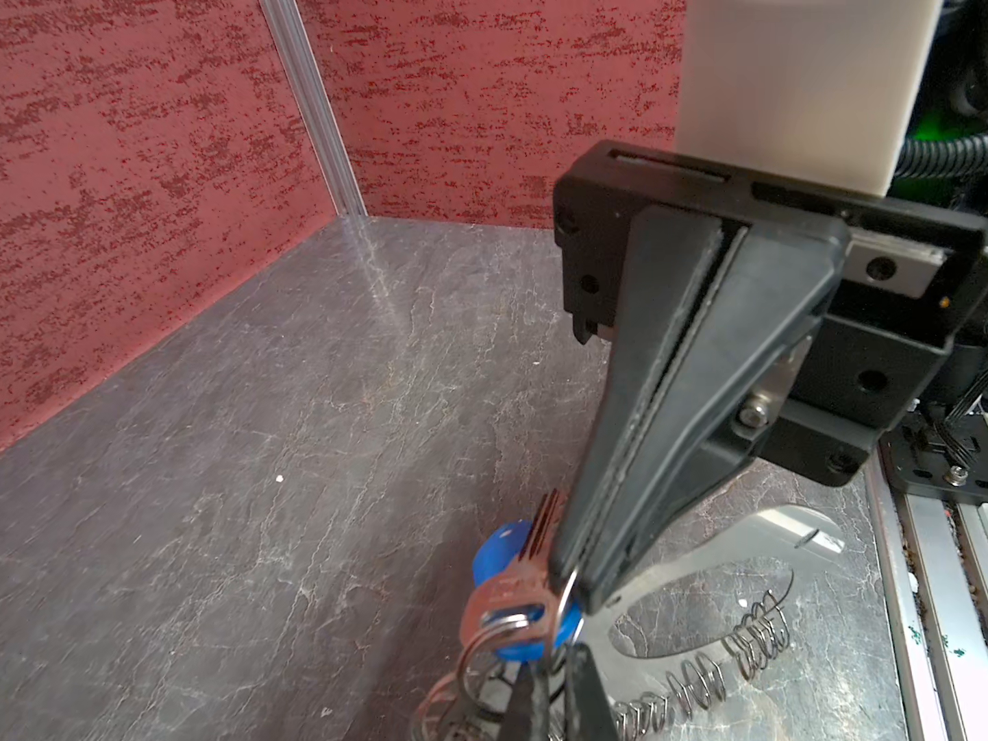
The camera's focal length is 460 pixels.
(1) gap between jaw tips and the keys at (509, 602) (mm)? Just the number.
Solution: 19
